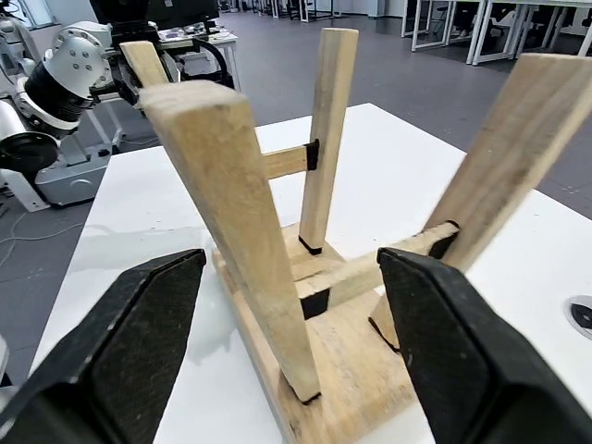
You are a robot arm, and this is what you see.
Using depth, how far is the surface at (272, 411) from the surface at (66, 66)?
[1] 51.5 in
[2] 28.6 in
[3] 8.9 in
[4] 15.9 in

4

Is the surface at (136, 388) nearer the camera than the surface at (66, 66), or is it the reverse?
[1] the surface at (136, 388)
[2] the surface at (66, 66)

1

What's the camera's distance to the surface at (248, 138)?
[1] 2.8 in
[2] 0.6 in
[3] 1.3 in

1

What's the distance from my viewpoint to the surface at (312, 225)?
[1] 12.3 in
[2] 24.2 in

1

Give me the direct distance from the surface at (136, 388) to the surface at (312, 225).
[1] 6.5 in
[2] 10.3 in

2

